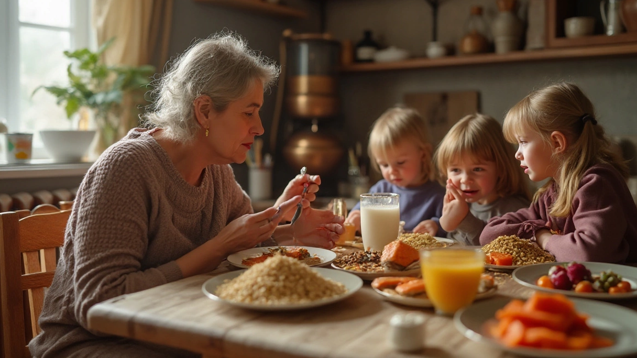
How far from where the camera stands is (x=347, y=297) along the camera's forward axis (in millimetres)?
1133

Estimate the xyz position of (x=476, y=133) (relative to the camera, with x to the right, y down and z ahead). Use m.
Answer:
(0.58, -0.17, 2.15)

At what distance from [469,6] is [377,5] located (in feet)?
2.19

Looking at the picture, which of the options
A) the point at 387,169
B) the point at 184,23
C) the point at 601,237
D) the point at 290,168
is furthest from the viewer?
the point at 290,168

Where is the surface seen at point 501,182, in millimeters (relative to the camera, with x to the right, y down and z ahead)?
(702, 13, 2226)

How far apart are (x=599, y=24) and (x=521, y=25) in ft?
1.33

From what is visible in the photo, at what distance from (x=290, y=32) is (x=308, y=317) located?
9.65 feet

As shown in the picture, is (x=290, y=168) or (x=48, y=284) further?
(x=290, y=168)

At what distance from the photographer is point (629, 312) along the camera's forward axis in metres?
0.95

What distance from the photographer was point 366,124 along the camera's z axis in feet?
13.3

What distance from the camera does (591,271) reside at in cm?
127

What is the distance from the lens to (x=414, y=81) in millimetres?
3844

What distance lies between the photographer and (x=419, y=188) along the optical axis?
8.40 feet

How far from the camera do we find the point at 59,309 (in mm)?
1423

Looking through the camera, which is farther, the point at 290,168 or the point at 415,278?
the point at 290,168

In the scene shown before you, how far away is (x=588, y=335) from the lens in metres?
0.85

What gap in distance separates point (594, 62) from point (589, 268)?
2315mm

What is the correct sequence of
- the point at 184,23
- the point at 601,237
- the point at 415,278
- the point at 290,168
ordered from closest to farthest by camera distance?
1. the point at 415,278
2. the point at 601,237
3. the point at 184,23
4. the point at 290,168

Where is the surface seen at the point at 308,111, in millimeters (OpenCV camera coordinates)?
(-60, -423, 3660)

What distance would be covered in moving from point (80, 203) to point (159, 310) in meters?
0.46

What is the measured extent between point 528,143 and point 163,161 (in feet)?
3.44

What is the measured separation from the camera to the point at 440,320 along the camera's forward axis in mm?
1017
